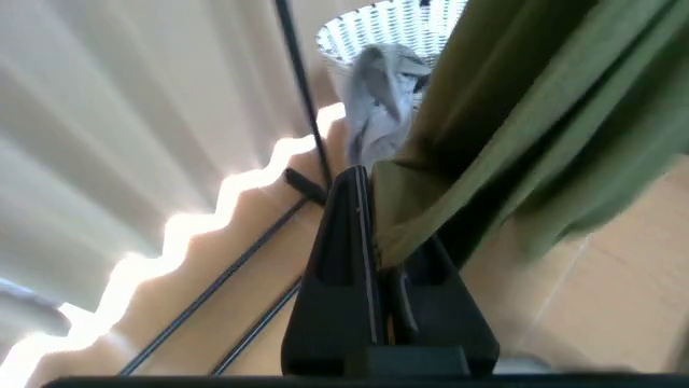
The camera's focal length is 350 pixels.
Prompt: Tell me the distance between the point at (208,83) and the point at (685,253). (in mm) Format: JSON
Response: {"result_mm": 1124}

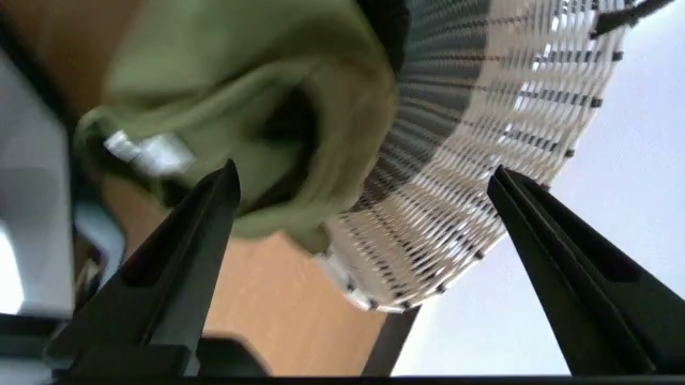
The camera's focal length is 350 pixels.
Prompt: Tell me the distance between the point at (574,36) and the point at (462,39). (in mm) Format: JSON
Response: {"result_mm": 134}

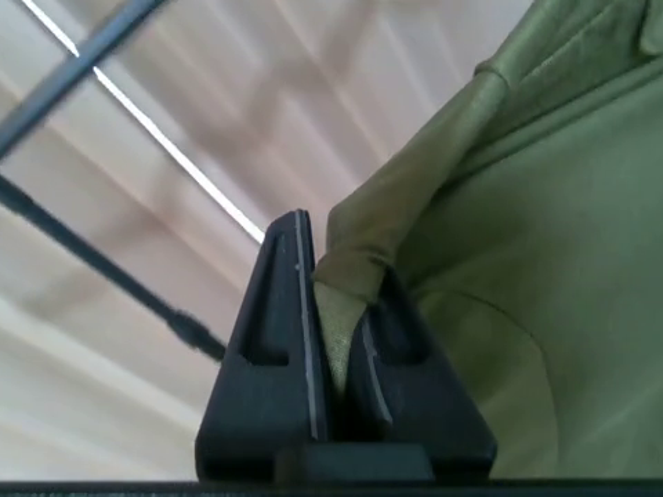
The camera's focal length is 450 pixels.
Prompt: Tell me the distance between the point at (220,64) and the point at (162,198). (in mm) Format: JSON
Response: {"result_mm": 246}

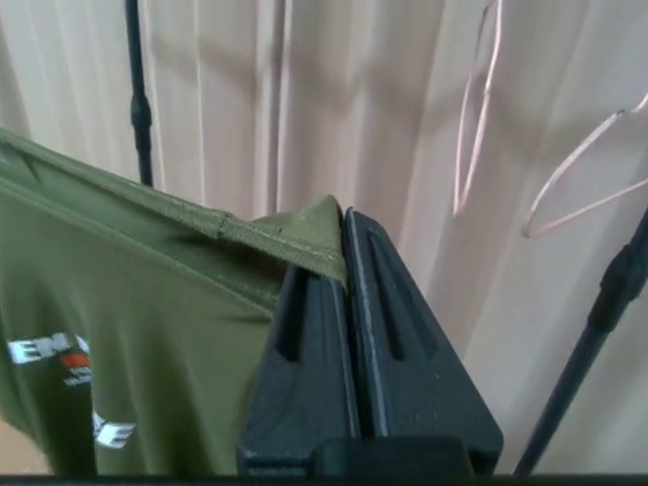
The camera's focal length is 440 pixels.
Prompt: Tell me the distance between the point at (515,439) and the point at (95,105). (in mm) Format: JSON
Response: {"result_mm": 1262}

